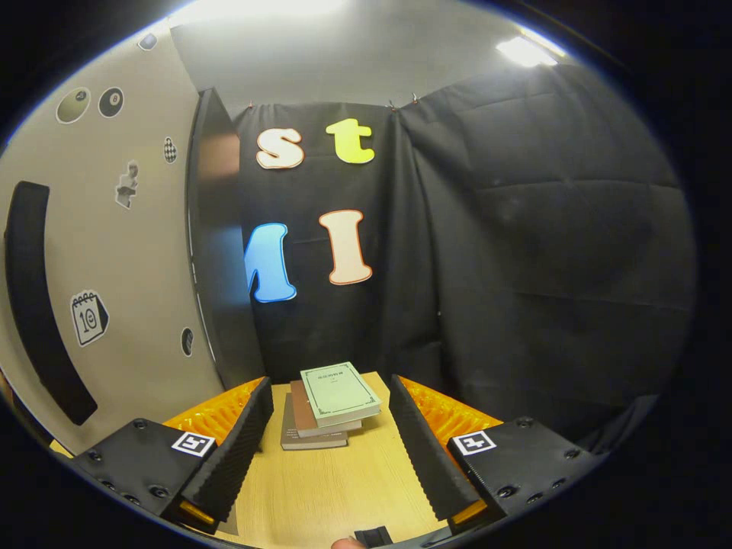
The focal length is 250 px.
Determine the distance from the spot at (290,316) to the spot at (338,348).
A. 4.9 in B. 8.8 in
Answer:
B.
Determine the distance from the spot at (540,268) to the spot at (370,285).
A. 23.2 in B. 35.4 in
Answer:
A.
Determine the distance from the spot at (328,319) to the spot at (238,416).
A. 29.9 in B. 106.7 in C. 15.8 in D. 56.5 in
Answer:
A.
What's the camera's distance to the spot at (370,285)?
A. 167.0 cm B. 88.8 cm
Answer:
B.
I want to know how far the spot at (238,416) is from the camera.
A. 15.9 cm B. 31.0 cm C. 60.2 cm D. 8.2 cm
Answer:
D.
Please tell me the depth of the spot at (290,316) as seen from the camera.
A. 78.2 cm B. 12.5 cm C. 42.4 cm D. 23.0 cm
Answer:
A.
